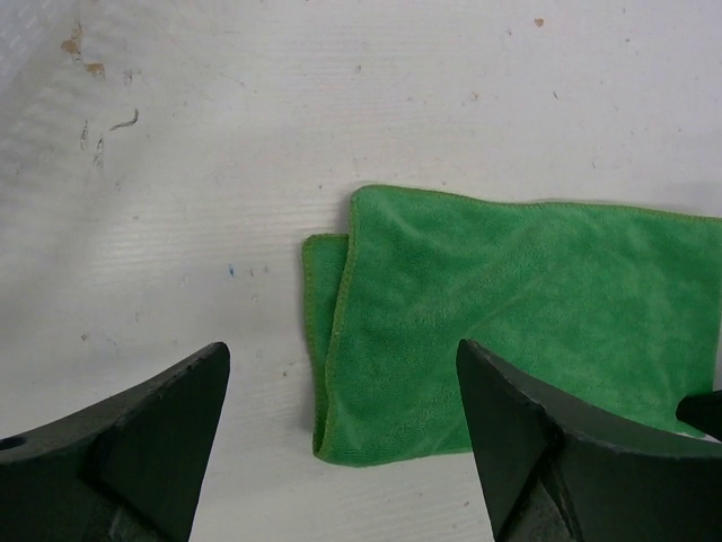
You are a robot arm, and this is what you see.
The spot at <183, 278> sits 22.8 centimeters from the camera.
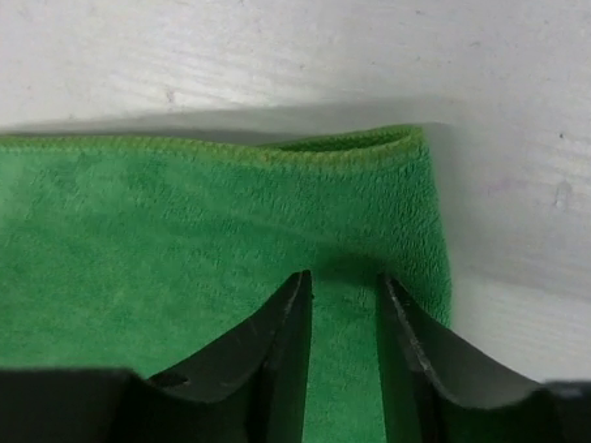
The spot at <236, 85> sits 15.3 centimeters from the camera.
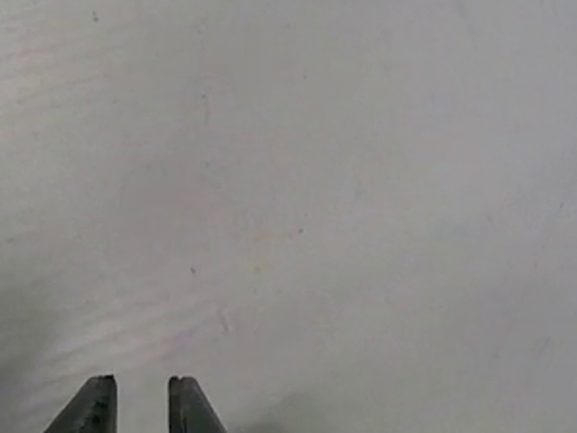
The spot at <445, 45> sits 24.1 centimeters from the camera.
